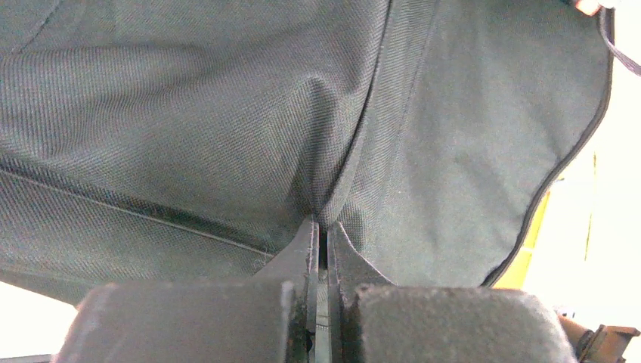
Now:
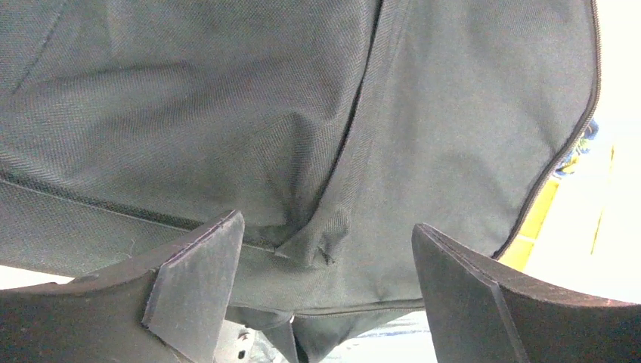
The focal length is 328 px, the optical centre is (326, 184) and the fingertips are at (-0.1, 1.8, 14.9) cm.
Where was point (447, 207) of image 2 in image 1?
[461, 212]
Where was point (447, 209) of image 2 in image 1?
[460, 215]
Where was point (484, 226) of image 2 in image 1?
[494, 234]
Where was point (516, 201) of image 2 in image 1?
[521, 208]
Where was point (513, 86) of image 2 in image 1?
[524, 89]
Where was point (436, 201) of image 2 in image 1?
[451, 205]
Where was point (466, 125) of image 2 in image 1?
[475, 129]
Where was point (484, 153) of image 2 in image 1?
[493, 158]
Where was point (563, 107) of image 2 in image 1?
[572, 113]
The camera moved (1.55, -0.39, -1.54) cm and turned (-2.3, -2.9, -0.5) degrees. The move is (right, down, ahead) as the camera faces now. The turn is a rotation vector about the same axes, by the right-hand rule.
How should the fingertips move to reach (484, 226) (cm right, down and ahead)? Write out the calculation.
Match in image 1: (494, 234)
Lens distortion: small
With the camera's turn undone = (494, 234) rotated by (2.3, 2.9, 0.5) degrees = (514, 223)
Parallax in x = 514 − 484 = 30 px
Pixels from centre = 514 − 326 = 188 px
Depth = (focal length × move right − pixels from centre × move ahead) / parallax = (328 × 1.55 − 188 × (-1.54)) / 30 = (508.4 − (-289.52)) / 30 = 797.92 / 30 = 26.6 cm
Right of the camera = (x − centre x) × depth / focal length = (484 − 326) × 26.6 / 328 = 12.8 cm
Down from the camera = (y − centre y) × depth / focal length = (226 − 184) × 26.6 / 328 = 3.4 cm
Offset = (right, down, depth) − fingertips = (12.8, 3.4, 26.6) − (-0.1, 1.8, 14.9) = (12.9, 1.6, 11.7) cm
Is that point where the fingertips would close? no
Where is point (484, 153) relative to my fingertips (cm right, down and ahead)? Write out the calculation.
Match in image 1: (493, 158)
Lens distortion: small
With the camera's turn undone = (493, 158) rotated by (2.3, 2.9, 0.5) degrees = (515, 145)
Parallax in x = 515 − 484 = 31 px
Pixels from centre = 515 − 326 = 189 px
Depth = (focal length × move right − pixels from centre × move ahead) / parallax = (328 × 1.55 − 189 × (-1.54)) / 31 = (508.4 − (-291.06)) / 31 = 799.46 / 31 = 25.8 cm
Right of the camera ≈ 12.6 cm
Down from the camera ≈ -2.5 cm
Offset = (right, down, depth) − fingertips = (12.6, -2.5, 25.8) − (-0.1, 1.8, 14.9) = (12.7, -4.3, 10.9) cm
Is that point where the fingertips would close? no
